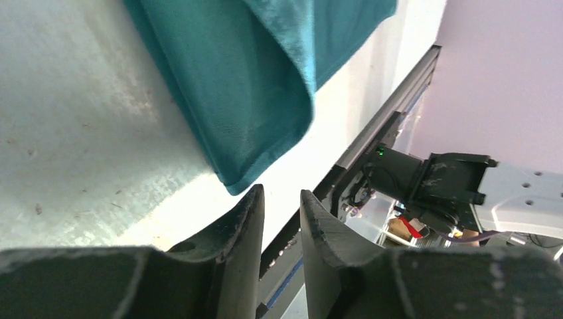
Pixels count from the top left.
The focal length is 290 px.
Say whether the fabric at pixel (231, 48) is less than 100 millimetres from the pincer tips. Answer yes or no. Yes
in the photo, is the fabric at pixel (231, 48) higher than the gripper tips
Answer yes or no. Yes
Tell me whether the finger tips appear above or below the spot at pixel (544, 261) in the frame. Above
